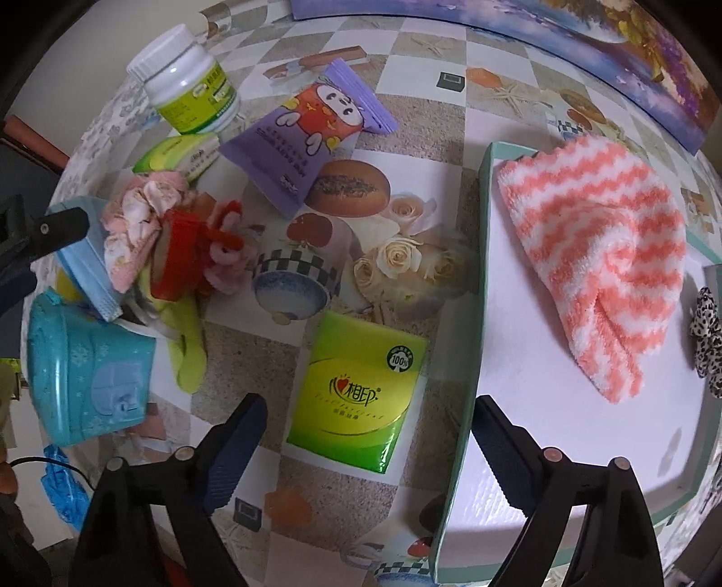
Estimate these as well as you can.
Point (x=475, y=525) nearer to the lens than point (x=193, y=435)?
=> Yes.
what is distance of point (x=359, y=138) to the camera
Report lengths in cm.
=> 14.9
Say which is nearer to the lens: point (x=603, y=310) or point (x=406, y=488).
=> point (x=603, y=310)
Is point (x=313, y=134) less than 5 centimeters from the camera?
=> No.
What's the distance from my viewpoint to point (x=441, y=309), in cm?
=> 13.5
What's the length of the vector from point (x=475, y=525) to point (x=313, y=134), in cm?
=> 23.2
